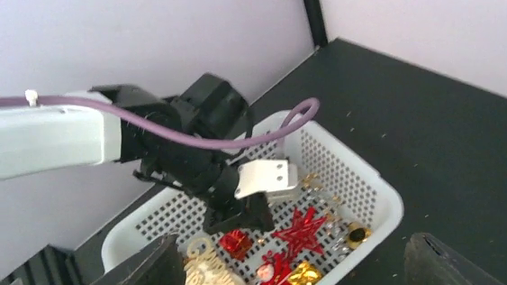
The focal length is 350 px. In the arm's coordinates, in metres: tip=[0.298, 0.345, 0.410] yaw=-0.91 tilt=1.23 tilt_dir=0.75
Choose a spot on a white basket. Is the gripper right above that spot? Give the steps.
White basket: pixel (373, 204)
Going straight down, the gripper lands: below the image
Gap right in the image: about 0.028 m
Gap up in the image: about 0.206 m
Image right, in the arm's axes = (cos(yaw), sin(yaw)) = (cos(-0.91), sin(-0.91)) = (0.614, -0.790)
Image up, in the arm's axes = (-sin(yaw), cos(yaw)) = (0.790, 0.614)
Move = gap right * image right + gap up * image up = 0.028 * (0.614, -0.790) + 0.206 * (0.790, 0.614) = (0.180, 0.104) m
Target = tip + move = (0.298, 0.345) + (0.180, 0.104) = (0.478, 0.449) m
Distance to move = sqrt(0.180^2 + 0.104^2) = 0.208 m
Lined up (within 0.02 m)? 0.208 >= 0.02, so no
